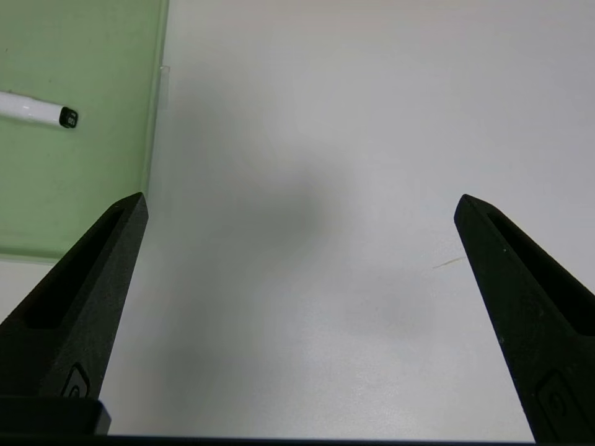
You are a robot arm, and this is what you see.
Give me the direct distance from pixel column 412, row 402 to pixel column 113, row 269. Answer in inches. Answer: 9
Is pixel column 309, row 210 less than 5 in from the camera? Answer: no
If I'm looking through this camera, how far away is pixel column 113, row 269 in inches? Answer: 4
